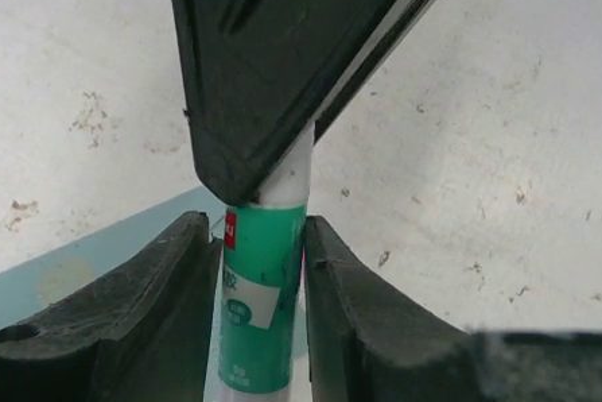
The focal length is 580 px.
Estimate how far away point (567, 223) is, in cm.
35.2
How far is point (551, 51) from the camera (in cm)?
40.1
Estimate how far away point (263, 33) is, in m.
0.111
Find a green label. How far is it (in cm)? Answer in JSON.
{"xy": [263, 231], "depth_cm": 12.9}
